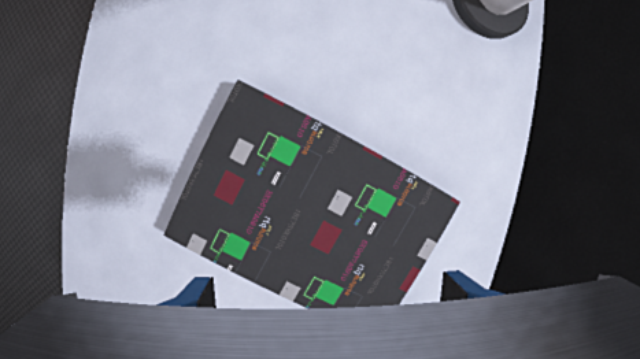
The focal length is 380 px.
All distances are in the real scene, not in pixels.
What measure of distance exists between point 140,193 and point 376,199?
240 mm

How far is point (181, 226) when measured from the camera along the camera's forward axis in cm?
33.6

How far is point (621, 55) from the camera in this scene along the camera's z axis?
50.8 centimetres

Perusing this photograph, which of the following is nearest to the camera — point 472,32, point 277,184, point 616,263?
point 277,184

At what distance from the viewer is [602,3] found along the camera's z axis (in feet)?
1.82

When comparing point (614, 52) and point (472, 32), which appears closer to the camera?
point (472, 32)

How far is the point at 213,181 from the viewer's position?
33.3cm

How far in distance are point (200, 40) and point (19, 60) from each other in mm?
1107

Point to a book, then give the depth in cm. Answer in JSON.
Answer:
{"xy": [306, 208], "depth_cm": 34.1}

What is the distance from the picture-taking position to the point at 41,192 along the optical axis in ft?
3.29

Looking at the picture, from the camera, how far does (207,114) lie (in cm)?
35.5

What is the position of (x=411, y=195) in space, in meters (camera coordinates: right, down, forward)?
(0.086, 0.014, 0.345)

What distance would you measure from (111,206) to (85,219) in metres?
0.04

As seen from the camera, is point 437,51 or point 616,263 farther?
point 616,263

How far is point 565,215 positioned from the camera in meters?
0.63

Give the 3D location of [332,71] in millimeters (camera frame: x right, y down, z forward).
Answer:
(13, -105, 358)

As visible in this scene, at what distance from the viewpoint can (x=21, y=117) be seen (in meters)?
0.97

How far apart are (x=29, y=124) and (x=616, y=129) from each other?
1553 millimetres
